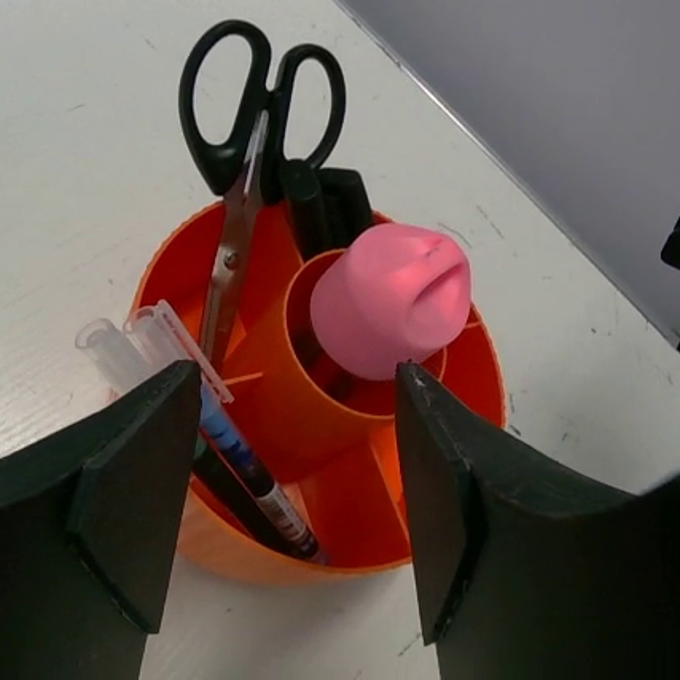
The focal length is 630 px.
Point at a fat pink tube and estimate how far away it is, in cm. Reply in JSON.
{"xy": [390, 298], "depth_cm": 17.1}
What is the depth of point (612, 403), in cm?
41.6
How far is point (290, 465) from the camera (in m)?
0.235
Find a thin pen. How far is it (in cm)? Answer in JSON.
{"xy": [247, 476], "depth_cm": 21.3}
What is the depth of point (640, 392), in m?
0.433
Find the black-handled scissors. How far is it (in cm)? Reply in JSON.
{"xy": [258, 91], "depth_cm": 22.9}
